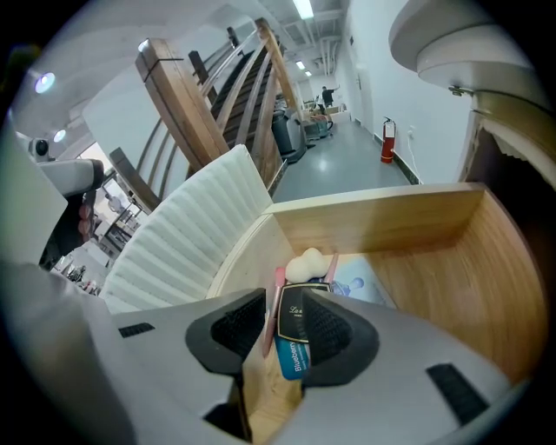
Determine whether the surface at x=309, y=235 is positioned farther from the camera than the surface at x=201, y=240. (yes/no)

yes

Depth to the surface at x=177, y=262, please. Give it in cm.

8.2 centimeters

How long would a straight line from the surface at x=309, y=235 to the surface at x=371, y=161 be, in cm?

175.1 centimeters

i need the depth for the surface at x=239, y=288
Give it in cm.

12.2 centimeters

